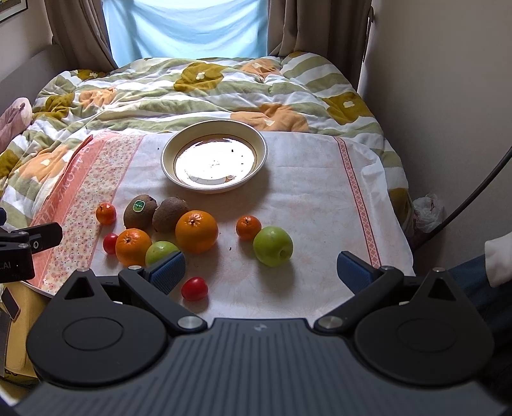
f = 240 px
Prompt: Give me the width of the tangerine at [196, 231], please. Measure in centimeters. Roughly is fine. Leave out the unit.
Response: 6

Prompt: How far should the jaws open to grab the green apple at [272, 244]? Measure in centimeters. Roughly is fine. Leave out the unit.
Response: 5

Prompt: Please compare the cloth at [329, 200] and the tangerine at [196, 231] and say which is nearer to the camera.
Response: tangerine

